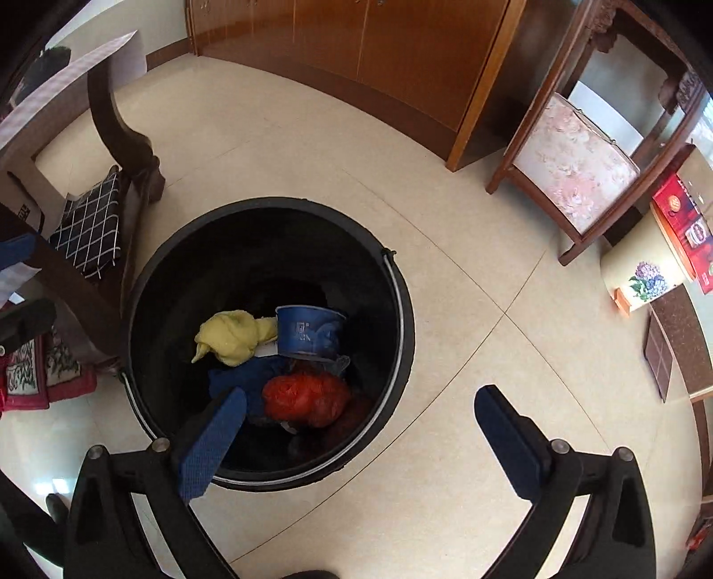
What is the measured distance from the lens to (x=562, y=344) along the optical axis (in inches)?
18.95

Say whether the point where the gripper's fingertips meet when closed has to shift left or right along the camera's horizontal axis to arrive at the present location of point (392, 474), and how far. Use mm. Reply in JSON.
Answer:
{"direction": "right", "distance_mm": 49}

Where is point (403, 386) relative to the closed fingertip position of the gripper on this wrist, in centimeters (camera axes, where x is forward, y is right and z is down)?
(5.2, 2.9, 1.8)

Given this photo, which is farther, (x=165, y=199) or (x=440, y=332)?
(x=165, y=199)

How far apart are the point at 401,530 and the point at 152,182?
86.7 centimetres

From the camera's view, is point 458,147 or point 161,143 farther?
point 161,143

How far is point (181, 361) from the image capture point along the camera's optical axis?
0.24 metres

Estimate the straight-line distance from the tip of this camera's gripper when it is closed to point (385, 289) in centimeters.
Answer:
10.2

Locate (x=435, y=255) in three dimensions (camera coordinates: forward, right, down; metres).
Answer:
(0.527, 0.151, -0.104)

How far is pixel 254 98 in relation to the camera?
0.75 metres

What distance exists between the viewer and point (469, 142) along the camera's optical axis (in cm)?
56.1

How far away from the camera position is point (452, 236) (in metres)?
0.55

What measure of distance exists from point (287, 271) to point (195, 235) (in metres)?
0.12

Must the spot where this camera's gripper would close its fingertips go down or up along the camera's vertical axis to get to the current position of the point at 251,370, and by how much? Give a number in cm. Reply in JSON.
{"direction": "down", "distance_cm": 3.9}

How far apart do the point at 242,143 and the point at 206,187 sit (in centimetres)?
19.3

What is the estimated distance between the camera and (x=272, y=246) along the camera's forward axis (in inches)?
10.86

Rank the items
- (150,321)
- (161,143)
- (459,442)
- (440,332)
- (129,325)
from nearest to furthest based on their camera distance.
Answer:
(129,325) → (150,321) → (459,442) → (440,332) → (161,143)

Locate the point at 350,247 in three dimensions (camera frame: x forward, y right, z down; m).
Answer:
(0.236, -0.009, -0.052)

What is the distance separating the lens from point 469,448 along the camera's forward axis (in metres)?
0.39

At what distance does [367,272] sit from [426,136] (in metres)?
0.63

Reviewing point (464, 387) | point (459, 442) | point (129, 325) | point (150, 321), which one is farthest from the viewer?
point (464, 387)

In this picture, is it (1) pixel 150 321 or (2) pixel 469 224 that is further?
(2) pixel 469 224

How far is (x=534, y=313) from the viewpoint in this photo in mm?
502

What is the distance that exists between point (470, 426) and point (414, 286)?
26.8cm

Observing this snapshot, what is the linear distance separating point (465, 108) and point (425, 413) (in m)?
0.67

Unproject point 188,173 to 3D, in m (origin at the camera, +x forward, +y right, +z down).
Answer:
(0.565, -0.460, -0.361)

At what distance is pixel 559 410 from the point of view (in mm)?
423
